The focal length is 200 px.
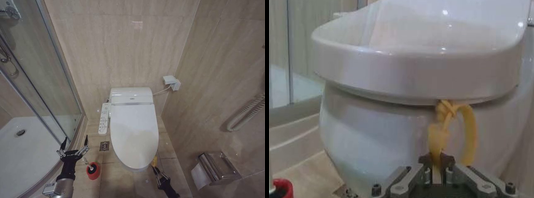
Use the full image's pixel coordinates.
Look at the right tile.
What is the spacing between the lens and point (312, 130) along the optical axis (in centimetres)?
93.4

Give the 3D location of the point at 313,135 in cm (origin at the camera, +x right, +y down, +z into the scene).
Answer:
(-38.3, 12.2, 93.1)

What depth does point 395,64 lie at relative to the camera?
212 mm

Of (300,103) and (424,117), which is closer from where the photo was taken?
(424,117)

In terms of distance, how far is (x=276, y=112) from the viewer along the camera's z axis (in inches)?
31.66

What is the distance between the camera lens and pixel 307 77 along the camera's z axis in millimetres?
943

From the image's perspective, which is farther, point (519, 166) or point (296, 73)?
point (296, 73)

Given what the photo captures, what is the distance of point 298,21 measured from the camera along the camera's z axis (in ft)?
2.781

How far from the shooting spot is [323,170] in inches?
29.58

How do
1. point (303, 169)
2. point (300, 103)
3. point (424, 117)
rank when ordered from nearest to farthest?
point (424, 117) < point (303, 169) < point (300, 103)

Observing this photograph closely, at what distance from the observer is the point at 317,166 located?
77.3 cm

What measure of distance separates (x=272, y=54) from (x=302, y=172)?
334mm

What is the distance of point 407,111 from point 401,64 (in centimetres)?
4.2

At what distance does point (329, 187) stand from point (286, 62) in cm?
41.7

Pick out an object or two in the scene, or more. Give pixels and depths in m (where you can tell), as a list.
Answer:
- toilet bowl (384, 135): 0.238 m
- lid (427, 37)
- knotted yellow tag (469, 130)

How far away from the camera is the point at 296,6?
826 millimetres

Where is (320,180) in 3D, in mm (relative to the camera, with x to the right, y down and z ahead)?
(-267, 206, 708)

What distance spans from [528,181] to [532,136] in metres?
0.141
